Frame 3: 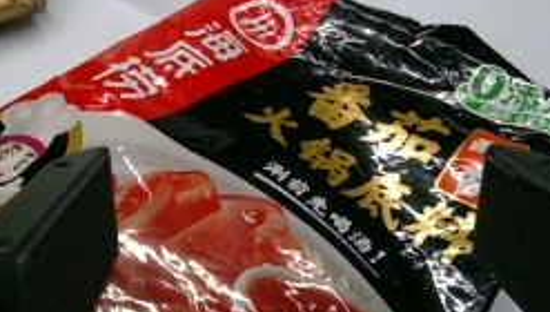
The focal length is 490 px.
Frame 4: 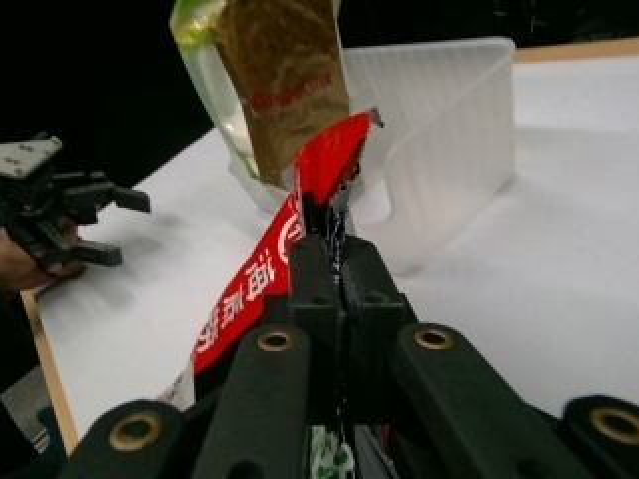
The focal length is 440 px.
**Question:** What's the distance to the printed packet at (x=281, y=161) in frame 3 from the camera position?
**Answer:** 14.3cm

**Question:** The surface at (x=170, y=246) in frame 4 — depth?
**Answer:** 43.9cm

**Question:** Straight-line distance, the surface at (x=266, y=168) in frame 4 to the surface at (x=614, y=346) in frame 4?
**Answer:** 24.0cm

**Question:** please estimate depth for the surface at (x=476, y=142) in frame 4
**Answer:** 26.8cm

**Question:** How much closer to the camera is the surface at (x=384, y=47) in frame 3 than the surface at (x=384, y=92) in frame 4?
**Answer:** 19.4cm

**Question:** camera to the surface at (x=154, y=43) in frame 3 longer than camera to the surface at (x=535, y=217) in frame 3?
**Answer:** Yes

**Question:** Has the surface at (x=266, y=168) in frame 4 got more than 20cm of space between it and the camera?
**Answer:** Yes

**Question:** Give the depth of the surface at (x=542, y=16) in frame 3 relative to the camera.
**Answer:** 25.8cm

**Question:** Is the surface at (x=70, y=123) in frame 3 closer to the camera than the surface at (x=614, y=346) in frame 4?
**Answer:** Yes

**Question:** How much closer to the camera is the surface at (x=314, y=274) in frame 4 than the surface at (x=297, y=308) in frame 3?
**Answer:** 2.3cm

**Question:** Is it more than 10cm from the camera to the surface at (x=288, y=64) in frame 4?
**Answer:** Yes

